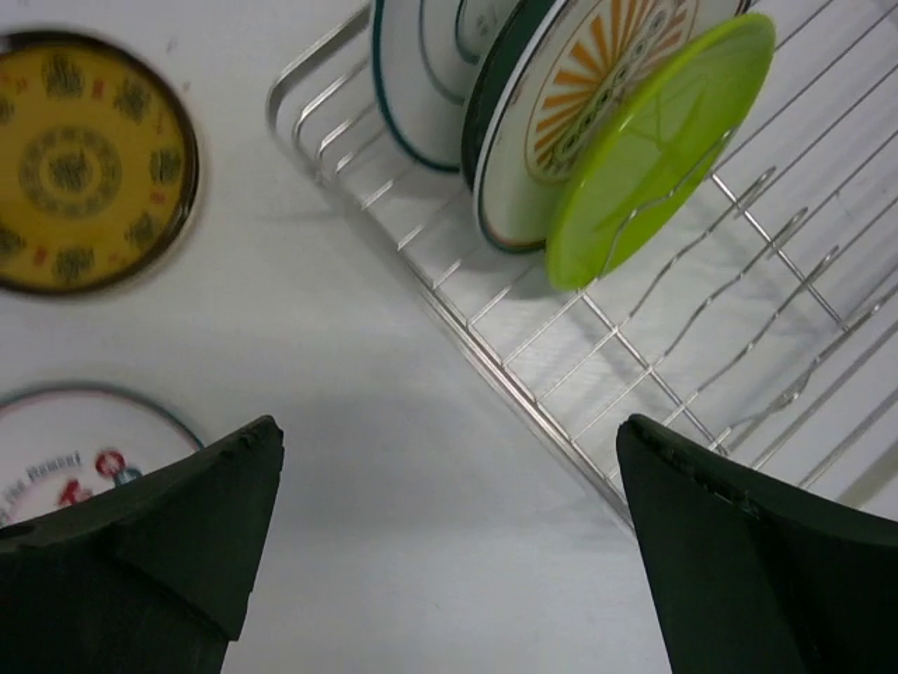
Suppose you stand behind the camera facing the same way. Which shoulder, left or right, is the ringed white plate near x=79, y=438 closer to?
Answer:
left
If this image were split down the middle into two tiles, which tile would lack the brown-yellow plate near x=98, y=139, right or left?
Answer:
right
